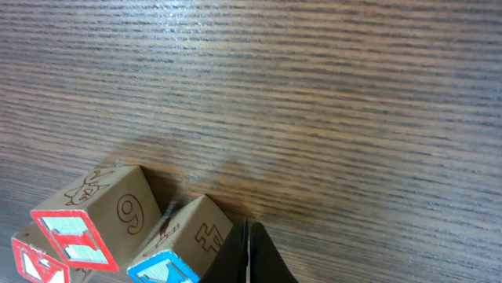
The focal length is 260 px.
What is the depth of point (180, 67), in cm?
8.8
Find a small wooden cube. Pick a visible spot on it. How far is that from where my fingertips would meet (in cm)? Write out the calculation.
Where the fingertips would meet: at (248, 234), depth ≈ 9.5 cm
Small wooden cube: at (96, 219), depth ≈ 8.9 cm
Ahead = object depth - fingertip depth = 8.9 - 9.5 = -0.6 cm
Right of the fingertips ≈ -5.3 cm
Down from the fingertips ≈ -0.7 cm
Straight-line distance = √(ahead² + right² + down²) = √((-0.6)² + (-5.3)² + (-0.7)²) = 5.4 cm
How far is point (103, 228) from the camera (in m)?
0.091
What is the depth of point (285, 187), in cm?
9.7
